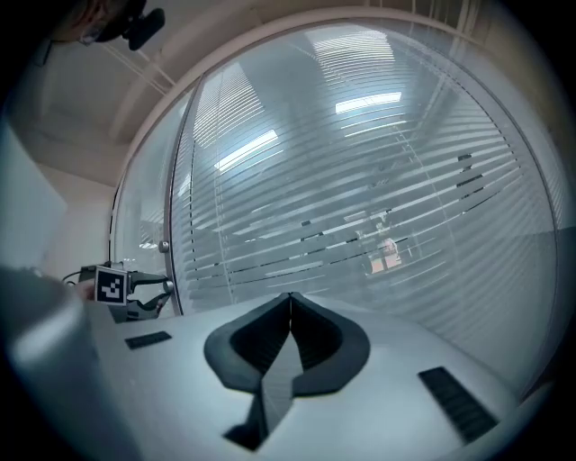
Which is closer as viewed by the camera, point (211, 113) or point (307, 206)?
point (307, 206)

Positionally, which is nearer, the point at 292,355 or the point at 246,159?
the point at 292,355

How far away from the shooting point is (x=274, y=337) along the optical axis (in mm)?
81

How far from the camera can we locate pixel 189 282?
0.259 meters

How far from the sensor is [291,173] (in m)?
0.207

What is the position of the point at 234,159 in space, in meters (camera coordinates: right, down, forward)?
(-0.114, -0.145, 0.257)

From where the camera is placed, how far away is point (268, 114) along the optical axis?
24.3 cm

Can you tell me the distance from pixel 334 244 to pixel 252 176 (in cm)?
18.1

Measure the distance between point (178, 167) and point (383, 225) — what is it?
52.8cm

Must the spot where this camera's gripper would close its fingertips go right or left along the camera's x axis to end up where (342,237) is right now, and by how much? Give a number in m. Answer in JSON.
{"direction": "right", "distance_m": 0.078}

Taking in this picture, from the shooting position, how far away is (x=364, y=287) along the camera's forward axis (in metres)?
0.153

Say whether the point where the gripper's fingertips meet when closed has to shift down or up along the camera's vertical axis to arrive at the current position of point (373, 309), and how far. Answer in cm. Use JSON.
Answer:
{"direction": "down", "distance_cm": 5.2}

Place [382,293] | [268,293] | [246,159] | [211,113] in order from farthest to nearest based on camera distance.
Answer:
[211,113] > [246,159] > [268,293] > [382,293]

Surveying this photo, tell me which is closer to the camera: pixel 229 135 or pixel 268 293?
pixel 268 293

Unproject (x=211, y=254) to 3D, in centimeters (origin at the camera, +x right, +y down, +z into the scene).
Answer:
(-15.0, 5.1, 24.3)

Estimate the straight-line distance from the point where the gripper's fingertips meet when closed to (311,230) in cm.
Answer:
10.2

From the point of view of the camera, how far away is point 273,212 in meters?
0.210

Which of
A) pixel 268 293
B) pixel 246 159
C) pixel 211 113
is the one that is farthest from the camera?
pixel 211 113

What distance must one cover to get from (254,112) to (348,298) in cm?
41.0

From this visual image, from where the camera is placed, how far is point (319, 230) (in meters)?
0.183

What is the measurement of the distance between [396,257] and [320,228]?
107 mm

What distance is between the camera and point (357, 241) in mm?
164

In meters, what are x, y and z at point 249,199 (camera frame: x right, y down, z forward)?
(-0.067, -0.050, 0.228)

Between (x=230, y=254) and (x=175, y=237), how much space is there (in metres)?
0.195

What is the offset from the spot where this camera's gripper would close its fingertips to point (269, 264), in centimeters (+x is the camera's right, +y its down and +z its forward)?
(-2.2, 0.1, 9.4)

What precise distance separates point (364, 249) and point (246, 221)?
0.184 meters

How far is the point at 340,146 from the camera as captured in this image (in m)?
0.186
